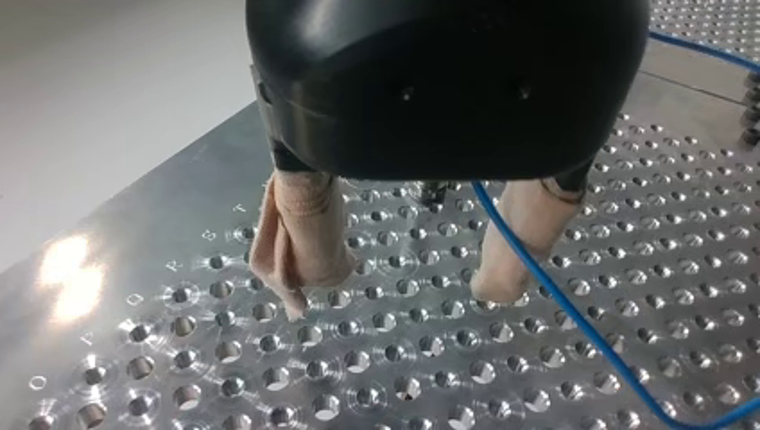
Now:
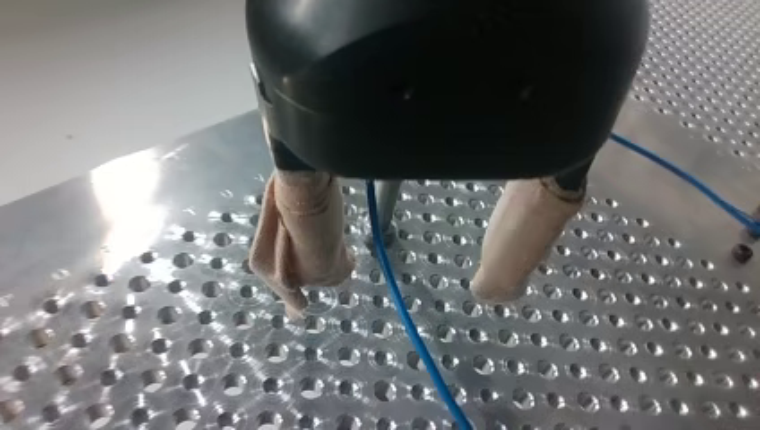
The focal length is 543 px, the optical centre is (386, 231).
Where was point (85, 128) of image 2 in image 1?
[92, 150]
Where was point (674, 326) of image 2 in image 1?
[723, 213]
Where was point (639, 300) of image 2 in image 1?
[684, 196]
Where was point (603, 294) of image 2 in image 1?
[651, 199]
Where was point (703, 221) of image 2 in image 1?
[707, 115]
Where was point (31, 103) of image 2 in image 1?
[23, 137]
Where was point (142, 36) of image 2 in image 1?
[111, 49]
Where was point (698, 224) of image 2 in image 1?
[703, 120]
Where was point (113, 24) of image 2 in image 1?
[75, 42]
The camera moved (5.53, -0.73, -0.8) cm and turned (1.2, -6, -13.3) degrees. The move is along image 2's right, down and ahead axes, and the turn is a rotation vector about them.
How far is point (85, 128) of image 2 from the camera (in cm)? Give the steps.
Match in image 1: (92, 150)
Lens distortion: small
Without the rotation = (92, 150) rotated by (-1.2, 6, 13.3) degrees = (186, 109)
Disparity in x = 186 - 85 = 101 px
Pixels from centre = 186 - 386 = -200 px
Depth = (focal length · move right - pixels from centre · move ahead) / disparity = (543 · 5.53 - (-200) · (-0.8)) / 101 = (3002.79 - 160) / 101 = 2842.79 / 101 = 28.1 cm
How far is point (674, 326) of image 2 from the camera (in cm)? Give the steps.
Match in image 1: (723, 213)
Lens distortion: small
Without the rotation = (723, 213) rotated by (-1.2, 6, 13.3) degrees = (801, 314)
Disparity in x = 801 - 674 = 127 px
Pixels from centre = 801 - 386 = 415 px
Depth = (focal length · move right - pixels from centre · move ahead) / disparity = (543 · 5.53 - 415 · (-0.8)) / 127 = (3002.79 - (-332)) / 127 = 3334.79 / 127 = 26.3 cm
